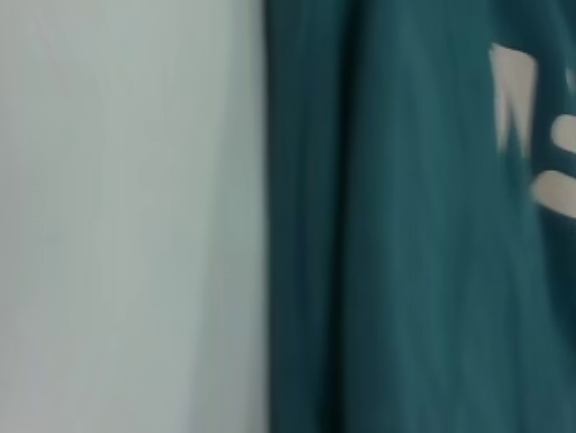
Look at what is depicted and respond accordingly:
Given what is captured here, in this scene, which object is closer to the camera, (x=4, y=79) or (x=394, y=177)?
(x=4, y=79)

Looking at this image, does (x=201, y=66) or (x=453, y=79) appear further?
(x=453, y=79)

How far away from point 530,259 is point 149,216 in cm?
19.0

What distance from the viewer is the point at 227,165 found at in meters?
0.213

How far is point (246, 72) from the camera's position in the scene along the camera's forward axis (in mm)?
226

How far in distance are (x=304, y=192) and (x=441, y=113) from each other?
0.097 metres

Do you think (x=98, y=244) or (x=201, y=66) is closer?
(x=98, y=244)

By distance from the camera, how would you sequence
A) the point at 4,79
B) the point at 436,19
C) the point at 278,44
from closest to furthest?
the point at 4,79 → the point at 278,44 → the point at 436,19

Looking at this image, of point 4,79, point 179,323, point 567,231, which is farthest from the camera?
point 567,231

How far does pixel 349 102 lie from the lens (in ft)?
0.775

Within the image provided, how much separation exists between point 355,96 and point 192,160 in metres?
0.048

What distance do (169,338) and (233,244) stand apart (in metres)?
0.029

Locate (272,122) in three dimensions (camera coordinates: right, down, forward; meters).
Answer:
(-0.003, -0.019, 0.230)

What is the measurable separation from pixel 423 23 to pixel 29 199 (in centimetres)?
17.2

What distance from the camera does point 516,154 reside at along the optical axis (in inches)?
13.84

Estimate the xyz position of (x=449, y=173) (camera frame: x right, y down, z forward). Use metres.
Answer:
(0.043, -0.012, 0.306)

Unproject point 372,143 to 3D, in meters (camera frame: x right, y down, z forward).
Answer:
(0.017, -0.015, 0.232)

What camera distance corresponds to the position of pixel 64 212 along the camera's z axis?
0.554 ft

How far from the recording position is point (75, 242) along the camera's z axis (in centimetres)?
17.0

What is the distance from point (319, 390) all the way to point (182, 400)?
0.122 ft

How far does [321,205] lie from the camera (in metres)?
0.225

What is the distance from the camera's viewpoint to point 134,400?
0.176 meters

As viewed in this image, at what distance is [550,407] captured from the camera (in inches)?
13.27
